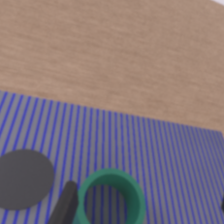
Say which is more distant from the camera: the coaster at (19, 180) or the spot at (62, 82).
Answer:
The spot at (62, 82).
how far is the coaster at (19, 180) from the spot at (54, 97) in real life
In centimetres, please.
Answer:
About 123 centimetres.
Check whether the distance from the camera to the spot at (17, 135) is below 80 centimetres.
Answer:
Yep.
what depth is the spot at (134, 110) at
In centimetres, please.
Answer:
About 162 centimetres.
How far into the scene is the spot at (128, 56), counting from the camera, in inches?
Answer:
About 80 inches.
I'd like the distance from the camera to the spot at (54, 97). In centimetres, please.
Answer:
About 147 centimetres.
